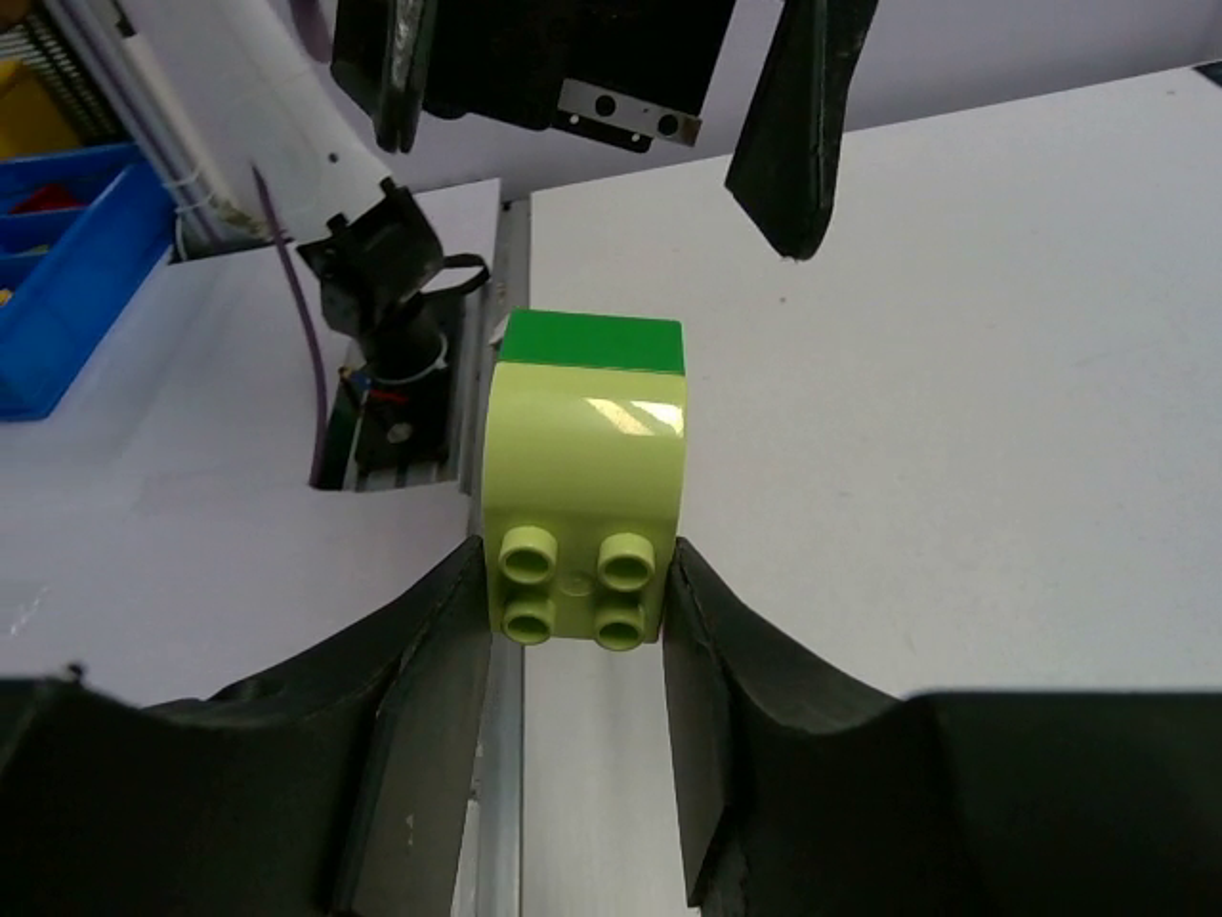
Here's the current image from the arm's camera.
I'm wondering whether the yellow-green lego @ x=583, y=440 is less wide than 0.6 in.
No
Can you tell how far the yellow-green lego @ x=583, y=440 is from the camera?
Roughly 11.7 cm.
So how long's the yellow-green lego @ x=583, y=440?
5.7 cm end to end.
